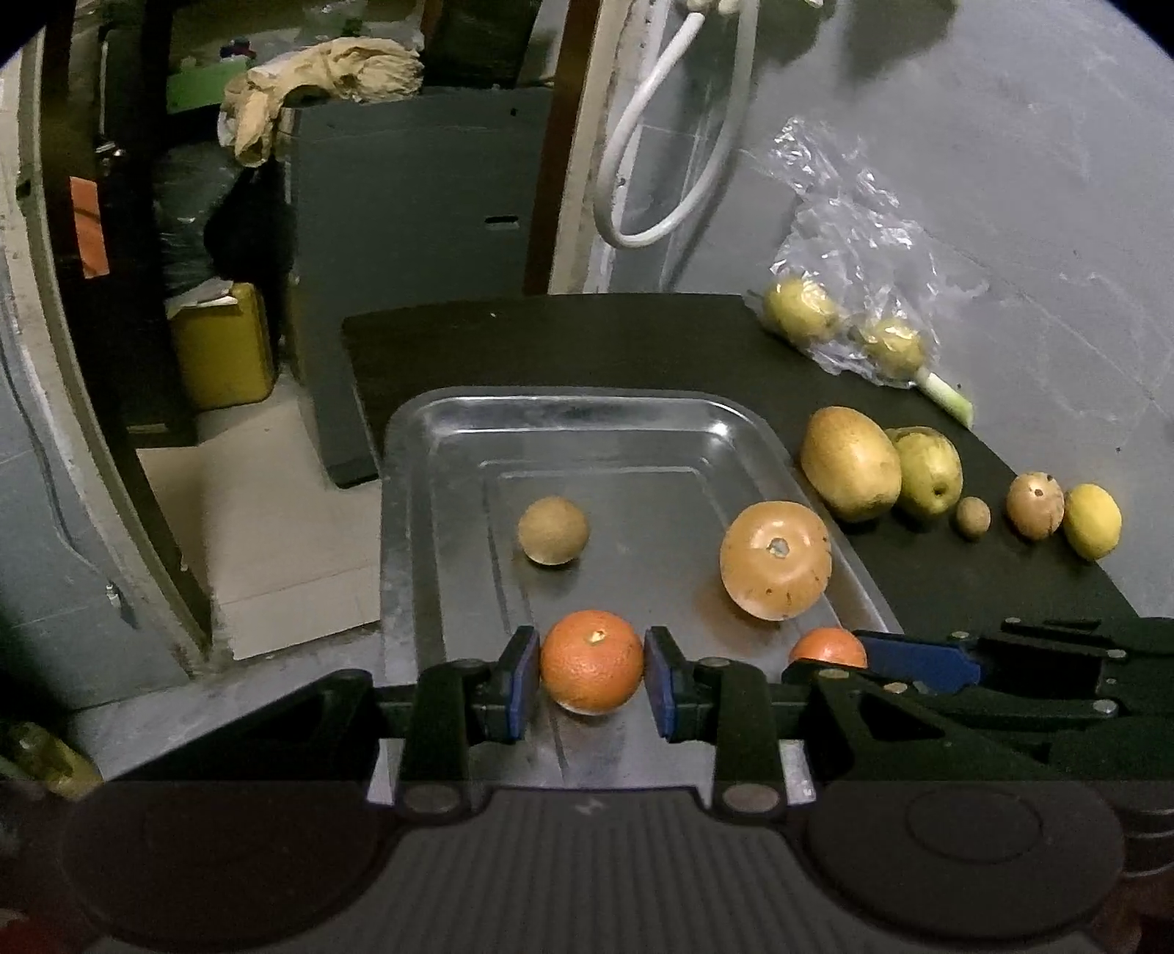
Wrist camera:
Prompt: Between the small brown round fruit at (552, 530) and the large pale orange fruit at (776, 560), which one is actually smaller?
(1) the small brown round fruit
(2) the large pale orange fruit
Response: 1

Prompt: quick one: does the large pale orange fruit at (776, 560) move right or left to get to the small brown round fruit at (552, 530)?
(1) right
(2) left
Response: 2

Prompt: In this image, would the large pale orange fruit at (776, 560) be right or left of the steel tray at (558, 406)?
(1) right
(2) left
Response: 1

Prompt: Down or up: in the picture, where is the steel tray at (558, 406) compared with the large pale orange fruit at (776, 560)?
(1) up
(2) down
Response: 1

